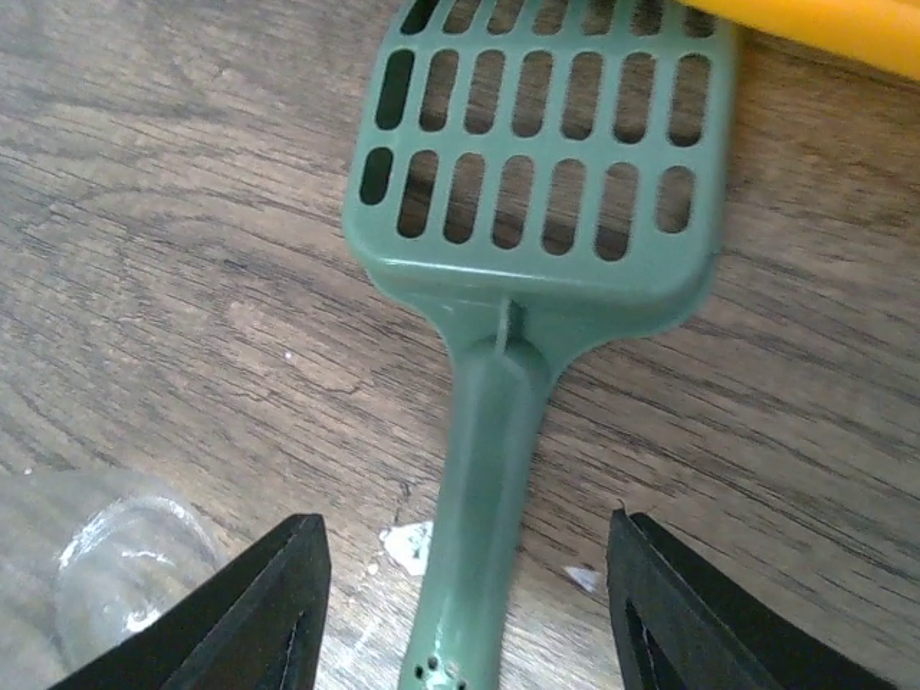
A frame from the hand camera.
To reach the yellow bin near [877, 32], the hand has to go right.
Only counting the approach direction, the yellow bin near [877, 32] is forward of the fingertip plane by 4.5 cm.
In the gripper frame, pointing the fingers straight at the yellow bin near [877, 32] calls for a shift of 7.4 cm right and 8.0 cm up.
